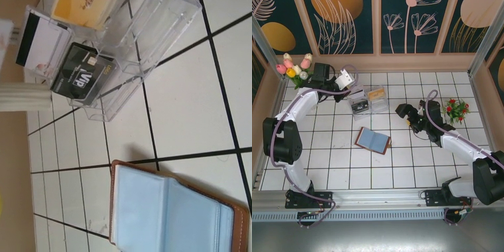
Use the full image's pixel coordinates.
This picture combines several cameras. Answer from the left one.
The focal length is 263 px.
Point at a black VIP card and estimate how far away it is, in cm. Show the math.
Pixel: (83, 76)
Opposite edges: (61, 63), (102, 85)
Apparent size = √((102 - 61)² + (85 - 63)²) = 47 px
Actual size ≈ 5.6 cm
Depth = focal length · actual size / apparent size = 263 · 5.6 / 47 = 31.3 cm
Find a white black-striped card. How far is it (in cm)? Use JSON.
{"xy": [42, 46], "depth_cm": 32.4}
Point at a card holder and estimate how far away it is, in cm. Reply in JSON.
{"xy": [175, 212], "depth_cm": 24.9}
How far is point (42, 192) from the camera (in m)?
0.606
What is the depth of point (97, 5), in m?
0.270
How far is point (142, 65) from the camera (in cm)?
30.2
